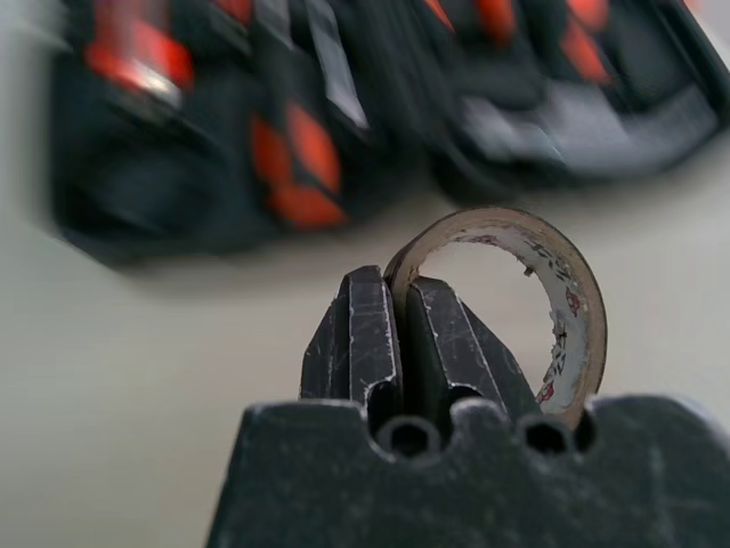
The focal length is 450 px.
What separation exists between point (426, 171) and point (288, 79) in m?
0.072

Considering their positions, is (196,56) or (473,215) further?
(196,56)

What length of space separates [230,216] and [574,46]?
0.179 m

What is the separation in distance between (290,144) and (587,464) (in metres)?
0.156

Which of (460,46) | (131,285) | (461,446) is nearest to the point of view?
(461,446)

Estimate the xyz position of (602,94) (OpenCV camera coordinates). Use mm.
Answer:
(110, -81, 207)

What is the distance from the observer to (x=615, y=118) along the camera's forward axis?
0.663 ft

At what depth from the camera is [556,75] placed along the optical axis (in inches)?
8.27

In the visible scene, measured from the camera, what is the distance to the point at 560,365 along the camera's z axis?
0.374ft

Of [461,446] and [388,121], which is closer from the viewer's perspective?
[461,446]

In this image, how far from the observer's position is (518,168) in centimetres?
19.0

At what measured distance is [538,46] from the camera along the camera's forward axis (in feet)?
0.720

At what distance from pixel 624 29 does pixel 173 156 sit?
22.3 centimetres

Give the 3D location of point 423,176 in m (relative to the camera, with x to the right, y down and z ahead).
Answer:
(0.025, -0.039, 0.185)

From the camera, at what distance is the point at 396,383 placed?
0.211ft

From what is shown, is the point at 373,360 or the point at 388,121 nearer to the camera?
the point at 373,360

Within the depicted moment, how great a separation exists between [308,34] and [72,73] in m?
0.103

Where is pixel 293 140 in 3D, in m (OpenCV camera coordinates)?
(-0.027, -0.052, 0.181)

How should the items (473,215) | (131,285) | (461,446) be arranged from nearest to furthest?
(461,446)
(473,215)
(131,285)

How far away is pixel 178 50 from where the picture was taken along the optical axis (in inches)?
7.96

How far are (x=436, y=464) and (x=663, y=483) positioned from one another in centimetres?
2.6

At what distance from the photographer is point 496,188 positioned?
0.184 metres

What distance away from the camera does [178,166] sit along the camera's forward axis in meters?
0.181
